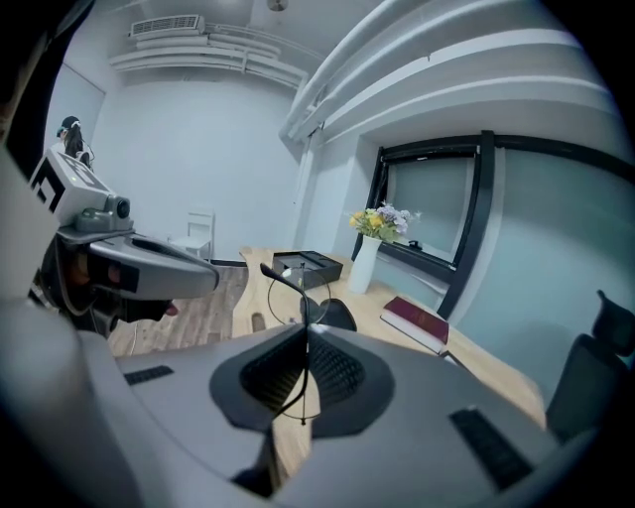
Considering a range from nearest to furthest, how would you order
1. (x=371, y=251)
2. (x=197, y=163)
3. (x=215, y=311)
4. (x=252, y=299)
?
(x=252, y=299)
(x=371, y=251)
(x=215, y=311)
(x=197, y=163)

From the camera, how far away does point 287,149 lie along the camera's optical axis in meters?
1.770

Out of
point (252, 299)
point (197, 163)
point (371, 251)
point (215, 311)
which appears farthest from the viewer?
point (197, 163)

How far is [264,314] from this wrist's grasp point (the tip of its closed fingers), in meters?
0.317

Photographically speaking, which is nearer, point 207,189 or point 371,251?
point 371,251

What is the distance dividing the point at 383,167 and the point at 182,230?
247.1cm

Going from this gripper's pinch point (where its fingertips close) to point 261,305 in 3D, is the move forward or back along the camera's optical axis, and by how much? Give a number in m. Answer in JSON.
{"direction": "forward", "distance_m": 0.300}

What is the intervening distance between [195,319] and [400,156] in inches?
85.55

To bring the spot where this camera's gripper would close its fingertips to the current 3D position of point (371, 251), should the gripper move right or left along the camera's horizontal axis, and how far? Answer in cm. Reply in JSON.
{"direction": "right", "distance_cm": 23.5}

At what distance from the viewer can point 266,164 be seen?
1744mm

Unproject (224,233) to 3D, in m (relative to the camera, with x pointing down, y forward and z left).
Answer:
(-0.255, 1.835, 1.205)

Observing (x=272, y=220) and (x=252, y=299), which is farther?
(x=272, y=220)

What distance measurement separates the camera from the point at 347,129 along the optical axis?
4.088 ft

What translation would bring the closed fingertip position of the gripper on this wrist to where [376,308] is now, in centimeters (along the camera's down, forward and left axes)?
(15.4, 41.0, -23.9)

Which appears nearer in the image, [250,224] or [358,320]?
[358,320]

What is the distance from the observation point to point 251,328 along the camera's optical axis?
1.025 ft

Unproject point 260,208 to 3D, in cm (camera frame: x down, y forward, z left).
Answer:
(-58.7, 190.0, 72.1)

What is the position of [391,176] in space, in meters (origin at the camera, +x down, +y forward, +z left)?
(-0.716, 1.220, -0.721)

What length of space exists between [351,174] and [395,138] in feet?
1.578

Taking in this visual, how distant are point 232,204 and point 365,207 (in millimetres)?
1611

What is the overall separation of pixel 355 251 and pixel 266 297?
1141mm

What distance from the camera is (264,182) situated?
5.927 feet

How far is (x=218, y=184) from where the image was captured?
5.286 ft

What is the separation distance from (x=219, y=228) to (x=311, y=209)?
4.061 ft

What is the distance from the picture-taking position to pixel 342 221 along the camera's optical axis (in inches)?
50.58

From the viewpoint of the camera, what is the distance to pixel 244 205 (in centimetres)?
181.5

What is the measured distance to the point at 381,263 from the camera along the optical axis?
1234 mm
